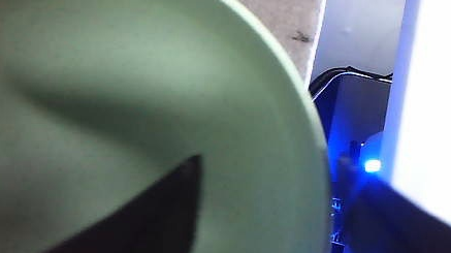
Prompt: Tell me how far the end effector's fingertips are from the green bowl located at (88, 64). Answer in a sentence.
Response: The green bowl located at (88, 64) lies roughly 9.1 centimeters from the fingertips.

